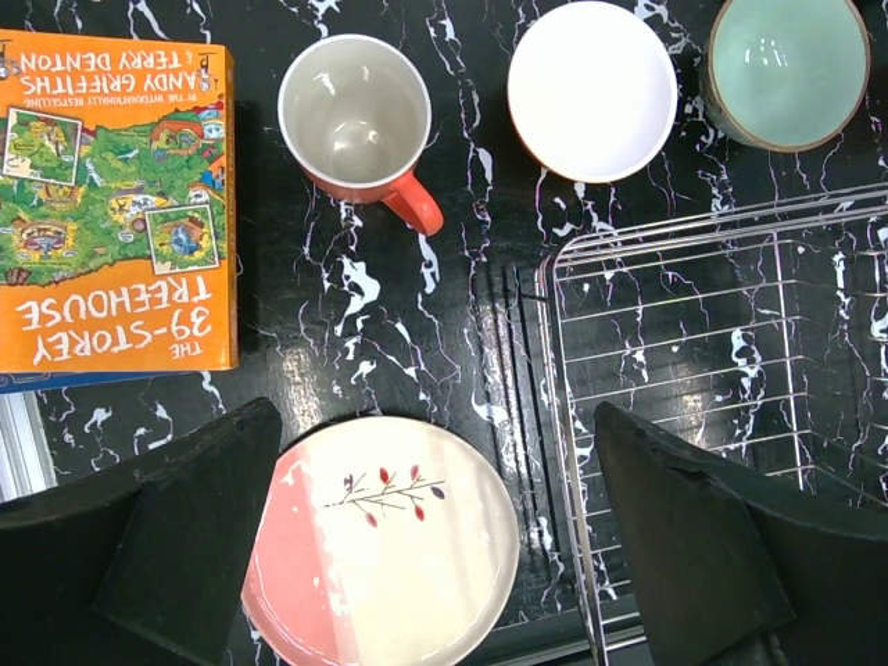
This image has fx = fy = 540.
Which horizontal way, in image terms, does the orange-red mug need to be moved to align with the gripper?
right

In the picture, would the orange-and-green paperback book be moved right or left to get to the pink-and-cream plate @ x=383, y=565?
right

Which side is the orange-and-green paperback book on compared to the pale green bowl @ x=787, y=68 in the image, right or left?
left

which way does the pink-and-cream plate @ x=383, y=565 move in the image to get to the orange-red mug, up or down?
up

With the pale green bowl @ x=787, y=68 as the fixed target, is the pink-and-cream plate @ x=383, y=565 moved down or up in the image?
up

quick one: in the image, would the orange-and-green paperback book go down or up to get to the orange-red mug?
up

